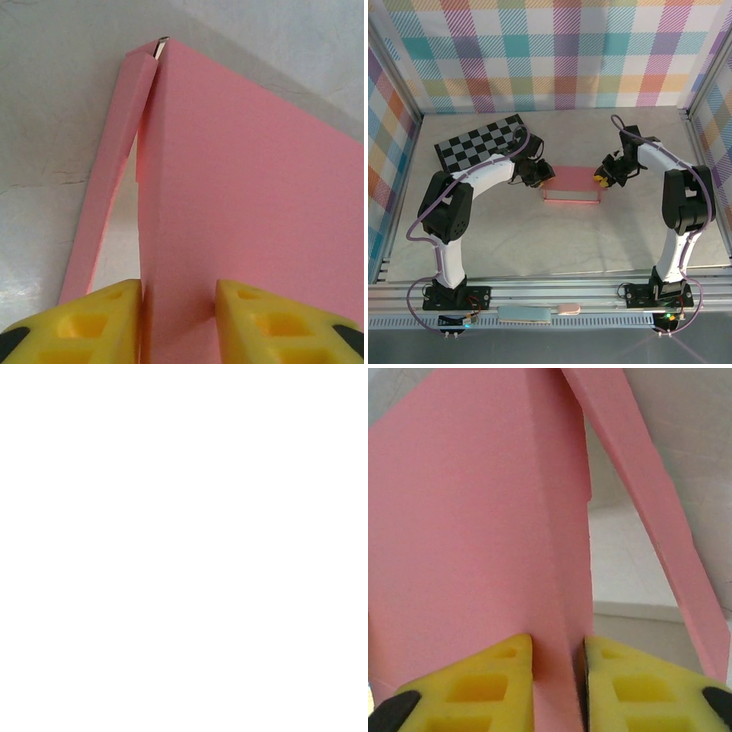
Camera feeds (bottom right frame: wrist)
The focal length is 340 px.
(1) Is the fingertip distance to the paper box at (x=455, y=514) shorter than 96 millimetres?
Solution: Yes.
